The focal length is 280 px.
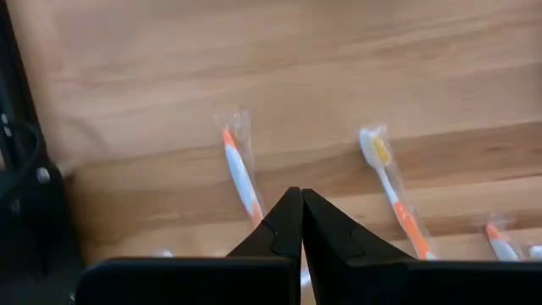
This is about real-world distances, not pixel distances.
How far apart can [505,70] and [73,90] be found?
0.34 meters

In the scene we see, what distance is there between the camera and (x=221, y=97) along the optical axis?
0.22 metres

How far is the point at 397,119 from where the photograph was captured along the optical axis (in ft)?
0.71

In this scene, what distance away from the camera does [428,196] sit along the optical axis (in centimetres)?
22.6

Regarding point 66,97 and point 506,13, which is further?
point 66,97

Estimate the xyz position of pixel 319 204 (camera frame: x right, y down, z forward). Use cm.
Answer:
(1.5, 1.6, 8.6)

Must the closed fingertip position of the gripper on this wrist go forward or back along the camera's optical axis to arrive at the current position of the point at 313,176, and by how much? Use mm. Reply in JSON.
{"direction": "forward", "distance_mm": 119}

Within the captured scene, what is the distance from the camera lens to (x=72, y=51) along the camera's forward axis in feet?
0.71

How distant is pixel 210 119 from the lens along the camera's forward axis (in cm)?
22.5

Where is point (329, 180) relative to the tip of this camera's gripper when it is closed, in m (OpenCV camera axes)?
(0.037, 0.002, 0.119)

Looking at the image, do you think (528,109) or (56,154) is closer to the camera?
(528,109)

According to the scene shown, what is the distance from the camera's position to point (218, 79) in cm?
21.9

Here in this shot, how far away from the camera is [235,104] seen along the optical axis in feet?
0.73

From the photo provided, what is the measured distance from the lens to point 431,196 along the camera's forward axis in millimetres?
226

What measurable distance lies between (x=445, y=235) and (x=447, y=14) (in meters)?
0.18

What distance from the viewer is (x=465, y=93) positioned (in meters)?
0.21

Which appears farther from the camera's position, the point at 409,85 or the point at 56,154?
the point at 56,154

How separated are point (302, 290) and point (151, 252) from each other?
14.1 centimetres

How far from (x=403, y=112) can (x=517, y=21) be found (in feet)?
0.33

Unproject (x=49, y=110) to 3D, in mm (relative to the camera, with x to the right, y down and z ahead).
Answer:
(-187, -37, 227)

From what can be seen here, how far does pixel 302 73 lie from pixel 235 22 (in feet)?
0.21

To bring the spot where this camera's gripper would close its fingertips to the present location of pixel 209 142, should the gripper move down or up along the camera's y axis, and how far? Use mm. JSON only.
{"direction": "up", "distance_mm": 29}

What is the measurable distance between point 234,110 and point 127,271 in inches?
7.69

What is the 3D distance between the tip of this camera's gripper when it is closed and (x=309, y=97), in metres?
0.13

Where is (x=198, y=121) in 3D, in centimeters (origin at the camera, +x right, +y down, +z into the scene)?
(-6.1, -2.7, 22.5)
